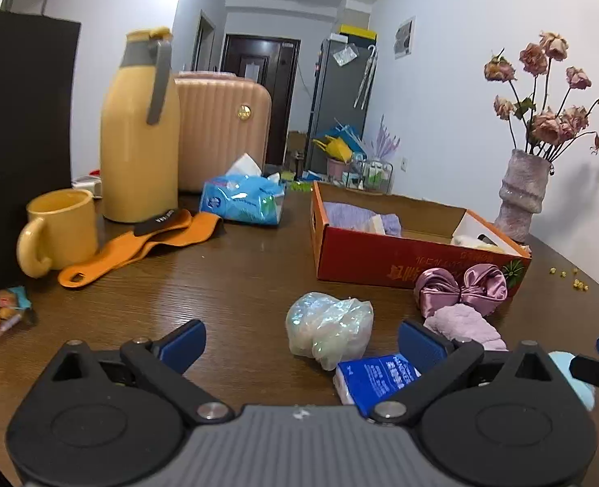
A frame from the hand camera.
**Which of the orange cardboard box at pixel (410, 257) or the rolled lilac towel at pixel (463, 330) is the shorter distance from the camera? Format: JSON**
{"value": "rolled lilac towel"}

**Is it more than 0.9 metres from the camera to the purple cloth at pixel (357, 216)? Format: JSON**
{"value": false}

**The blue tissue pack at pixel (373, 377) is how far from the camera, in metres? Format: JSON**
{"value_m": 0.197}

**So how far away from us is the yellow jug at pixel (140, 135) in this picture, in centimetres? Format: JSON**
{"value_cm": 37.5}

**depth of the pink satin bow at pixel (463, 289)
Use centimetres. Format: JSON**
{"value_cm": 31.4}

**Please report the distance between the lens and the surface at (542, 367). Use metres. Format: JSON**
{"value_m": 0.065}

